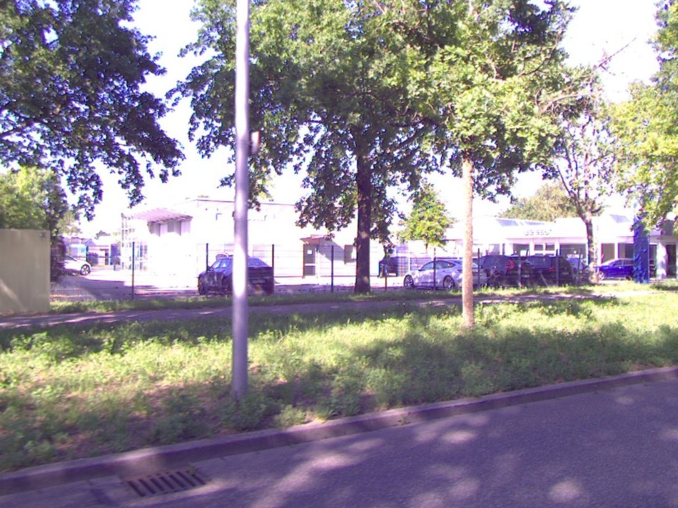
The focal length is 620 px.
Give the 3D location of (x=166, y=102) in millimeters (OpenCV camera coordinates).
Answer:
(-4451, -3742, 15478)

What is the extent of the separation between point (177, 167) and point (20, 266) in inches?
226

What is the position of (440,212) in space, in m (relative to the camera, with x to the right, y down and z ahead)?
(12.92, -5.20, 80.16)

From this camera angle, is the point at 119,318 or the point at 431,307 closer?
the point at 119,318

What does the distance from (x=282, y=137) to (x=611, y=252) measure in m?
42.2

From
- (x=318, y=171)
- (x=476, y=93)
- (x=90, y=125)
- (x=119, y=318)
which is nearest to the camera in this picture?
(x=476, y=93)

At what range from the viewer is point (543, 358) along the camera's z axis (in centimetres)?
779

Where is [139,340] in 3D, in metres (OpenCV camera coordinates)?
(-2.91, 1.21, 8.84)

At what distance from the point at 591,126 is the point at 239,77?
81.4 ft

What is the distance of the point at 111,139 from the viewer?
50.8ft

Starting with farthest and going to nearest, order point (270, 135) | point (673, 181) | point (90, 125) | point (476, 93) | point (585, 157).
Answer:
point (585, 157) > point (270, 135) > point (673, 181) > point (90, 125) > point (476, 93)

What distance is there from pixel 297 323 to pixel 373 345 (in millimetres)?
2665

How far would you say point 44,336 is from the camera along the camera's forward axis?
354 inches

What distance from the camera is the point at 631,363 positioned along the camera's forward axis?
27.0ft

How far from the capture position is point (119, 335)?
9094 mm

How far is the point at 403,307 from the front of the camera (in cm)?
1231

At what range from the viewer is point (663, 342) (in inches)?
344

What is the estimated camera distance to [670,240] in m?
51.6

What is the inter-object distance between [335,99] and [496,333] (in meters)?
4.55

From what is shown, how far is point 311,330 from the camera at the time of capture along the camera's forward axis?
9887 millimetres

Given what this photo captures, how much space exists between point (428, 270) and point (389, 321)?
738 inches

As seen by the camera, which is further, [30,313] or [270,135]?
[270,135]
